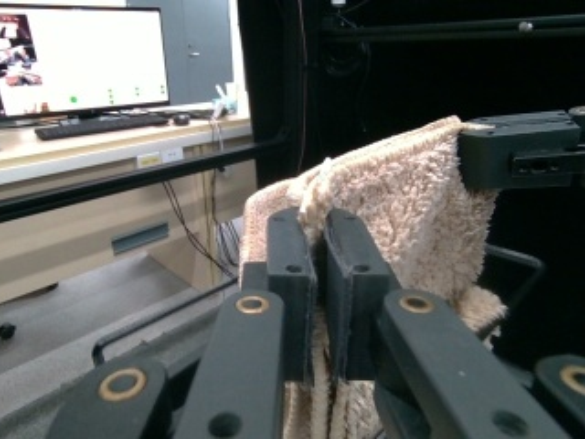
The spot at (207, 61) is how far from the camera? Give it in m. 4.209 metres
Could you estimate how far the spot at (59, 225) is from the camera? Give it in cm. 115.5 centimetres
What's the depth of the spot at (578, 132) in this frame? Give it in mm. 150 millimetres
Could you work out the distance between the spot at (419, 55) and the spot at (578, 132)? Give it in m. 1.084 metres
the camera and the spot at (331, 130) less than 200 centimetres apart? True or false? true
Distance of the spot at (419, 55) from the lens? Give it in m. 1.117 metres
